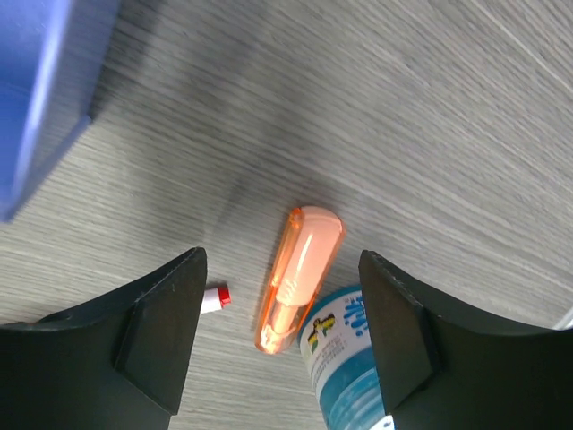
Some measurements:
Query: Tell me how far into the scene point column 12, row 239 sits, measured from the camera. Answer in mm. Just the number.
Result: 140
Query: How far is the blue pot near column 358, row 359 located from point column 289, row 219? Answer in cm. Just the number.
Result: 6.9
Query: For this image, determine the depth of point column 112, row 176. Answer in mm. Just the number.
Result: 138
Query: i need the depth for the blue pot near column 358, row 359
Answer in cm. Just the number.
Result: 15.4
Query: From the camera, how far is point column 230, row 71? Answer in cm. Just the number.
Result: 13.2
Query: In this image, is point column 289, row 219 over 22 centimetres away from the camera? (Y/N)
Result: N.
